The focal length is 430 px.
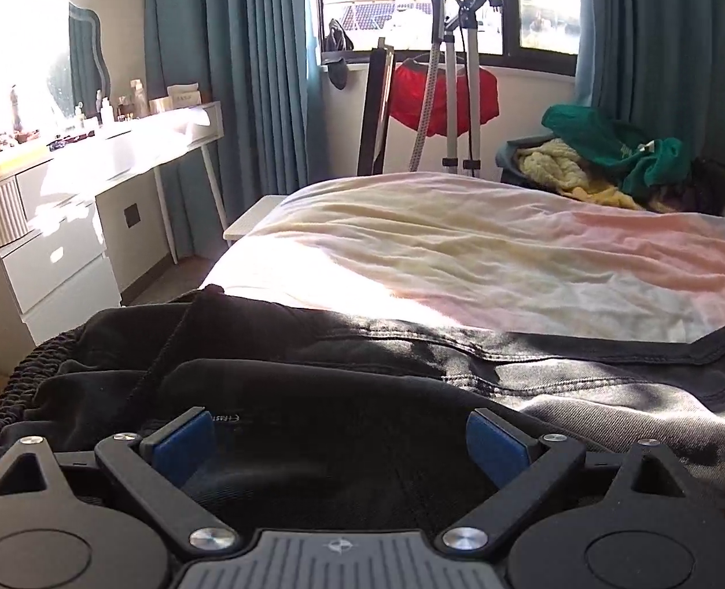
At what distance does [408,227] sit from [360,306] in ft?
0.576

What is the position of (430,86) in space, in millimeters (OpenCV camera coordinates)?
(197, -585, 1105)

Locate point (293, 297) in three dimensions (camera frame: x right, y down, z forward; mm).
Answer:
(-67, 3, 414)

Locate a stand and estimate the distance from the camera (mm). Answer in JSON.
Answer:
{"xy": [451, 109], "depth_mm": 1259}

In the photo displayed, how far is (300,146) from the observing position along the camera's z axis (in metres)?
1.704

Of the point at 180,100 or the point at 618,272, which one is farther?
the point at 180,100

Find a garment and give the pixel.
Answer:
(394, 364)

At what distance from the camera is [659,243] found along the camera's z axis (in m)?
0.523

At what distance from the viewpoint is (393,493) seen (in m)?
0.187

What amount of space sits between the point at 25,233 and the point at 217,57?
1215 millimetres

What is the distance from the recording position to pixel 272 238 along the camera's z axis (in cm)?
54.0

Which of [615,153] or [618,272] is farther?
[615,153]

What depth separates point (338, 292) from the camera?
0.424 meters

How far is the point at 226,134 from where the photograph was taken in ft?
5.670

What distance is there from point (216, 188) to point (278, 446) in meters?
1.734

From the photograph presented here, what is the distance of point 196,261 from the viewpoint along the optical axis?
1982mm

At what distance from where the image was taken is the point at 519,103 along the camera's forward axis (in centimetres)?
160.1

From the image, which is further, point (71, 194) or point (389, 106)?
point (389, 106)

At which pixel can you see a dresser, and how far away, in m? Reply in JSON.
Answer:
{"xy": [18, 220], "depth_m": 0.748}

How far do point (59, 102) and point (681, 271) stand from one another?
172.9 centimetres

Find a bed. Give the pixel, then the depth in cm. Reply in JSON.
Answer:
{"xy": [481, 254], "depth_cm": 49.6}
